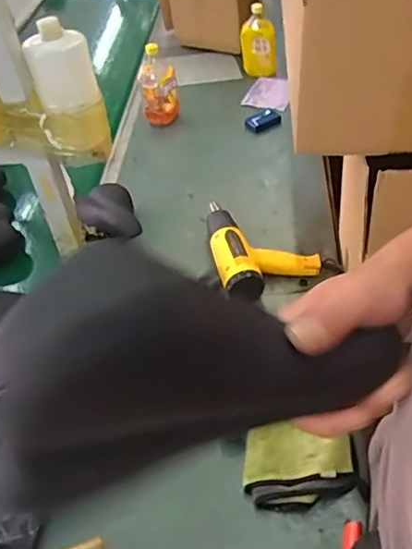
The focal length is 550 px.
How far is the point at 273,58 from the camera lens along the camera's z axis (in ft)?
5.435

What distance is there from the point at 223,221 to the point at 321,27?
21.30 inches

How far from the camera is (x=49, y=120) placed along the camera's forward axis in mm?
890

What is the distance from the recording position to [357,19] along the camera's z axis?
611 millimetres

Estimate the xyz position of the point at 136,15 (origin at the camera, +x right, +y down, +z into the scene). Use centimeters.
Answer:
(-31.0, -120.7, 256.8)

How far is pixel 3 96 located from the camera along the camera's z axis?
931 mm

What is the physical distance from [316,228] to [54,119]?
1.820 feet

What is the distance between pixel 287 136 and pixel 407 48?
75.3 centimetres

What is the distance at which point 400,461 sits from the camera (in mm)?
372

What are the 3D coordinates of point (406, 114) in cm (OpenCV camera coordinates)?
(26.2, -20.9, 68.5)

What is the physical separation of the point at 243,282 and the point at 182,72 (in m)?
0.976

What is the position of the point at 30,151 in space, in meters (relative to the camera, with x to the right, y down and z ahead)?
(-0.285, -0.208, 0.948)

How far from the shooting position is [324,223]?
115.9 centimetres

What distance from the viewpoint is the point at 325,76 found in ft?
2.122

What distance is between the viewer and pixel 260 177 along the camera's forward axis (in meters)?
1.276

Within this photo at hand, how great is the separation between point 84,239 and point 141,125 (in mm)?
523

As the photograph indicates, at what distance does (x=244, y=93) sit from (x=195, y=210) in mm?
554

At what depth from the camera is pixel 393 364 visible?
357 millimetres
